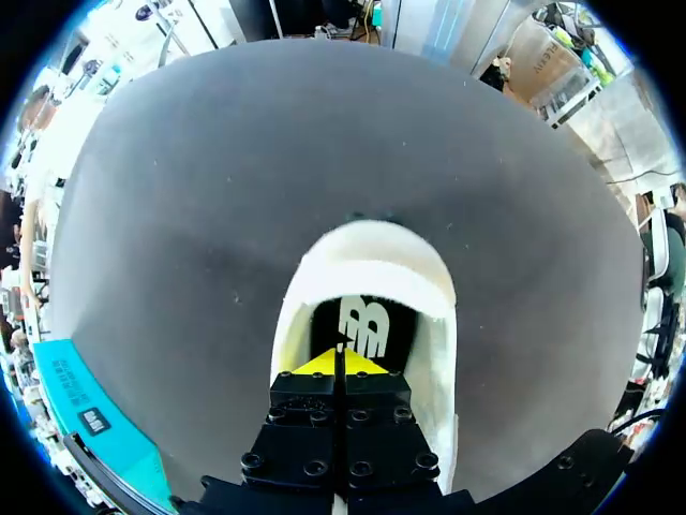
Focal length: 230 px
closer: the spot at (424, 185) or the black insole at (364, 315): black insole at (364, 315)
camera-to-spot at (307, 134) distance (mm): 188
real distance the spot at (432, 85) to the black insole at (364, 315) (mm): 263
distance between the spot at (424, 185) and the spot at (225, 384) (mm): 259
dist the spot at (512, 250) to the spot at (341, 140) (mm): 192
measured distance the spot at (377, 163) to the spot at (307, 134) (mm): 73
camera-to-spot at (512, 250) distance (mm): 171
